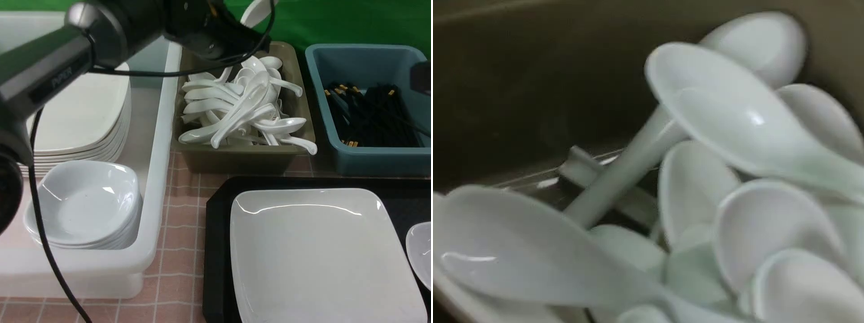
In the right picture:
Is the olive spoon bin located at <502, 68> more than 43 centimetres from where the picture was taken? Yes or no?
No
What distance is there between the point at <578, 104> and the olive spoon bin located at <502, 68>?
~4 centimetres
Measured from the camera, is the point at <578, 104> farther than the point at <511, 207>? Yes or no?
Yes
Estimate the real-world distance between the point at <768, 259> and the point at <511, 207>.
~8 centimetres
